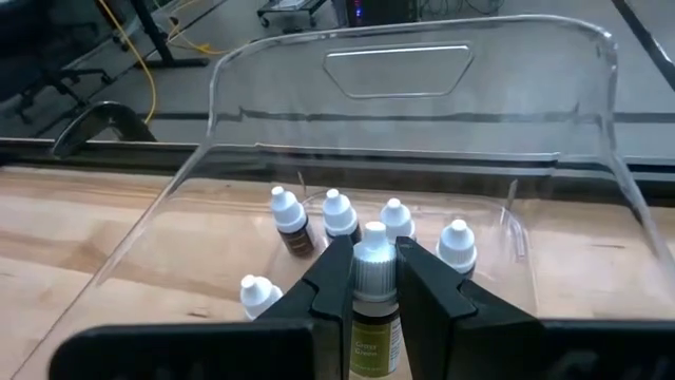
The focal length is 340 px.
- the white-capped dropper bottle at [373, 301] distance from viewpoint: 3.7 inches
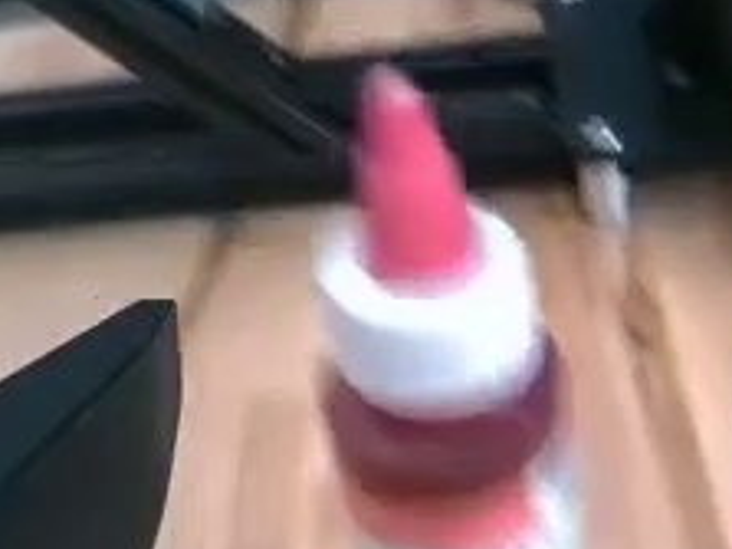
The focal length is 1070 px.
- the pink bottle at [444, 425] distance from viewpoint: 5.4 inches
